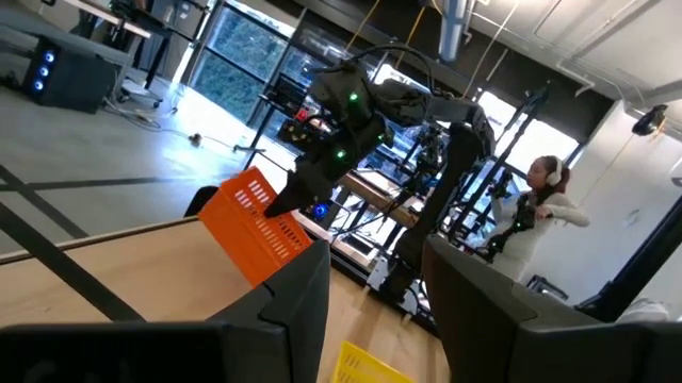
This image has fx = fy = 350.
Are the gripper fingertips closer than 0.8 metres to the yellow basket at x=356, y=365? yes
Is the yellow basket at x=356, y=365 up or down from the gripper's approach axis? down
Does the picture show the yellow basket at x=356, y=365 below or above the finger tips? below
